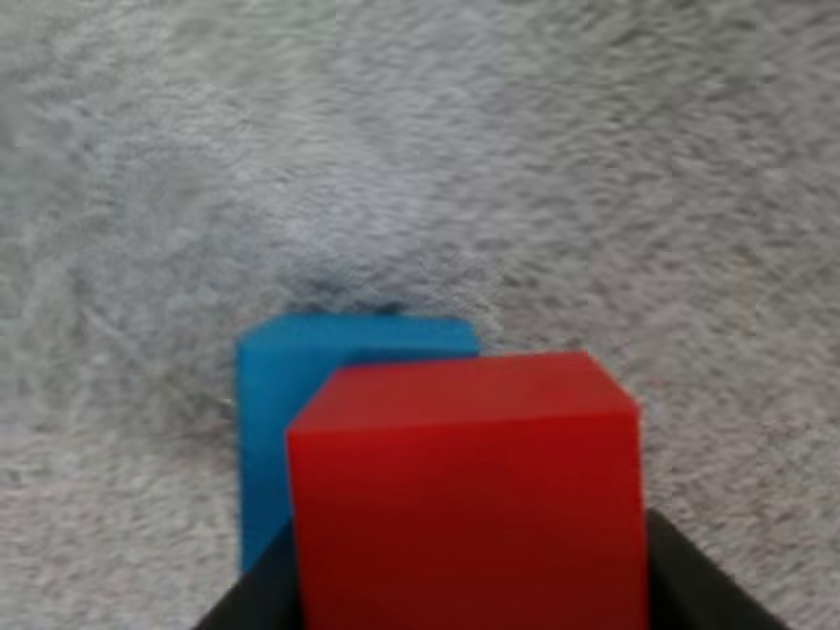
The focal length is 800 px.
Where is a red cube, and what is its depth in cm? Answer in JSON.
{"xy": [467, 491], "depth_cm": 9.1}
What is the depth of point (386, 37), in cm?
14.1
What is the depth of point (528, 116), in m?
0.143
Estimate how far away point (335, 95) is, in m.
0.142
